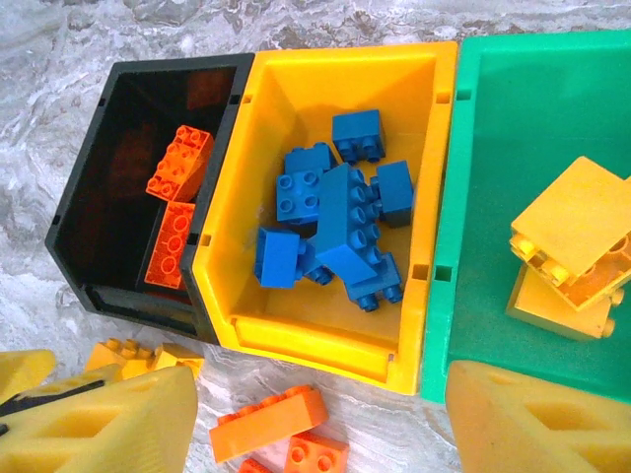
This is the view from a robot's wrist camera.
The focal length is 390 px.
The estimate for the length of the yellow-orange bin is 180mm.
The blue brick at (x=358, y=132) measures 32mm across.
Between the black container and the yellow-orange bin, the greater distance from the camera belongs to the black container.
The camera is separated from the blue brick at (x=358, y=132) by 250mm.
